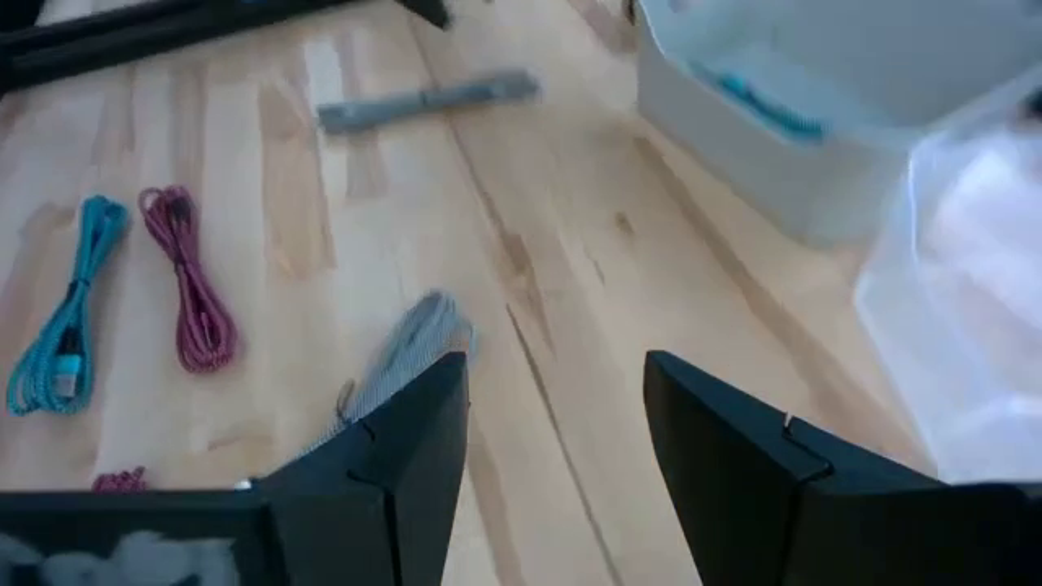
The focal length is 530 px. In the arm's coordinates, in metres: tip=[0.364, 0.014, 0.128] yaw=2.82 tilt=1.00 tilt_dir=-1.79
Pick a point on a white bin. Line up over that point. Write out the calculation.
White bin: pixel (884, 67)
Where the gripper would land: (597, 533)
Gap right in the image ~ 0.203 m
Gap up in the image ~ 0.258 m
Image right, in the arm's axes = (cos(yaw), sin(yaw)) = (cos(2.82), sin(2.82)) = (-0.949, 0.316)
Image up, in the arm's axes = (-sin(yaw), cos(yaw)) = (-0.316, -0.949)
Move = gap right * image right + gap up * image up = 0.203 * (-0.949, 0.316) + 0.258 * (-0.316, -0.949) = (-0.274, -0.181) m
New position = tip + move = (0.364, 0.014) + (-0.274, -0.181) = (0.090, -0.167) m
Distance to move = sqrt((-0.274)**2 + (-0.181)**2) = 0.328 m
Already lined up (within 0.02 m)? 0.328 >= 0.02, so no
